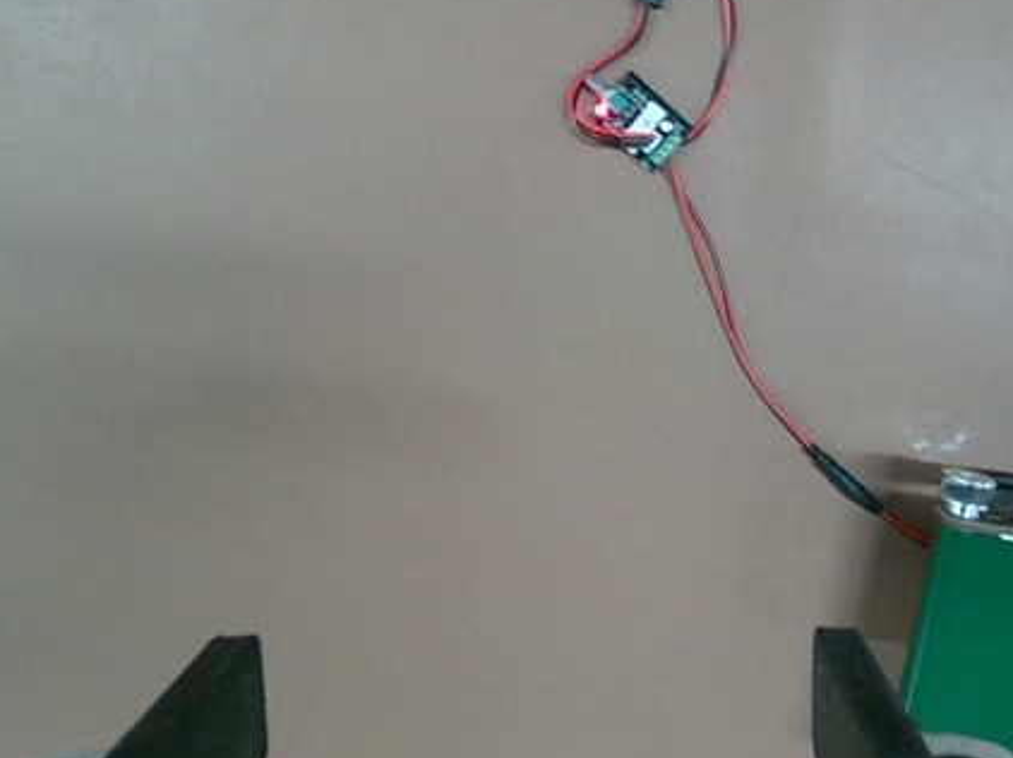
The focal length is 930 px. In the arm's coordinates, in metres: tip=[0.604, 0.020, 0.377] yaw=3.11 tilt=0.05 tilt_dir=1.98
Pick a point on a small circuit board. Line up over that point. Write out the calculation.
Small circuit board: at (630, 109)
Where the gripper would land: (571, 319)
Gap right in the image ≈ 0.036 m
Gap up in the image ≈ 0.120 m
Image right, in the arm's axes = (cos(yaw), sin(yaw)) = (cos(3.11), sin(3.11)) = (-1.000, 0.032)
Image up, in the arm's axes = (-sin(yaw), cos(yaw)) = (-0.032, -1.000)
Move = gap right · image right + gap up · image up = 0.036 · (-1.000, 0.032) + 0.120 · (-0.032, -1.000) = (-0.040, -0.119) m
Target = tip + move = (0.604, 0.020) + (-0.040, -0.119) = (0.564, -0.099) m
Distance to move = √((-0.040)² + (-0.119)²) = 0.126 m
Lined up before moving (within 0.02 m)? 0.126 ≥ 0.02, so no
